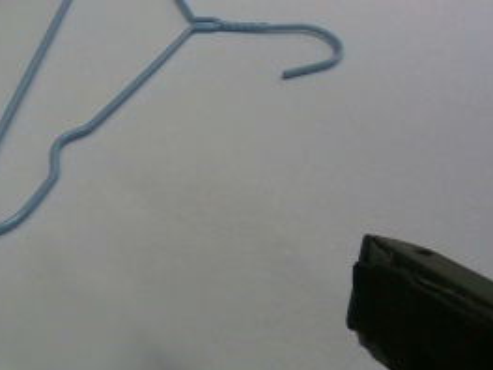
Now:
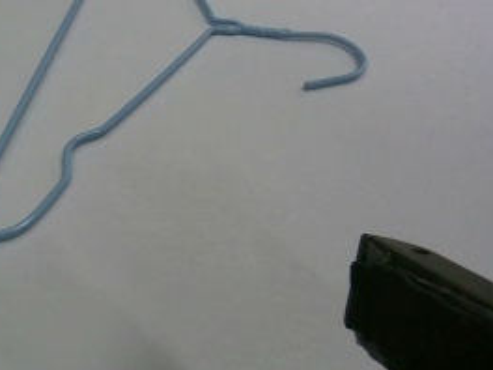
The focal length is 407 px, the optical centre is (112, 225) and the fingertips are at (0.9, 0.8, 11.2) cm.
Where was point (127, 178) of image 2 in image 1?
[114, 171]
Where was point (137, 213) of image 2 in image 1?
[124, 204]
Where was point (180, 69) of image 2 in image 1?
[162, 66]
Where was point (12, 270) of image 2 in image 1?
[5, 262]
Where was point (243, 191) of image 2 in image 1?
[228, 178]
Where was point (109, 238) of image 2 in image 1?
[97, 228]
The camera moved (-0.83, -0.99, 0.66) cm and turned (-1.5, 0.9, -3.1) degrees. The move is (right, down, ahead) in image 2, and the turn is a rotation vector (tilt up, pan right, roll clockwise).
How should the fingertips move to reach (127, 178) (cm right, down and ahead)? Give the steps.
Same point in image 1: (114, 171)
Lens distortion: small
Corrected for the turn = (114, 171) rotated by (1.5, -0.9, 3.1) degrees = (111, 160)
Disparity in y = 160 - 178 = -18 px
Pixels from centre = 160 - 225 = -65 px
Depth = (focal length * move down - pixels from centre * move ahead) / disparity = (407 * (-0.99) - (-65) * 0.66) / (-18) = (-402.93 - (-42.9)) / (-18) = -360.03 / (-18) = 20.0 cm
Right of the camera = (x - centre x) * depth / focal length = (127 - 112) * 20.0 / 407 = 0.7 cm
Down from the camera = (y - centre y) * depth / focal length = (178 - 225) * 20.0 / 407 = -2.3 cm
From the fingertips = (right, down, depth) - fingertips = (0.7, -2.3, 20.0) - (0.9, 0.8, 11.2) = (-0.2, -3.1, 8.8) cm
Would the fingertips close on that exact spot? no
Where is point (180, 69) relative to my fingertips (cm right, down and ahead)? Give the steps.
Same point in image 1: (162, 66)
Lens distortion: small
Corrected for the turn = (162, 66) rotated by (1.5, -0.9, 3.1) degrees = (165, 57)
Disparity in x = 165 - 180 = -15 px
Pixels from centre = 165 - 112 = 53 px
Depth = (focal length * move right - pixels from centre * move ahead) / disparity = (407 * (-0.83) - 53 * 0.66) / (-15) = (-337.81 - 34.98) / (-15) = -372.79 / (-15) = 24.9 cm
Right of the camera = (x - centre x) * depth / focal length = (180 - 112) * 24.9 / 407 = 4.2 cm
Down from the camera = (y - centre y) * depth / focal length = (69 - 225) * 24.9 / 407 = -9.5 cm
From the fingertips = (right, down, depth) - fingertips = (4.2, -9.5, 24.9) - (0.9, 0.8, 11.2) = (3.3, -10.3, 13.7) cm
Would the fingertips close on that exact spot? no
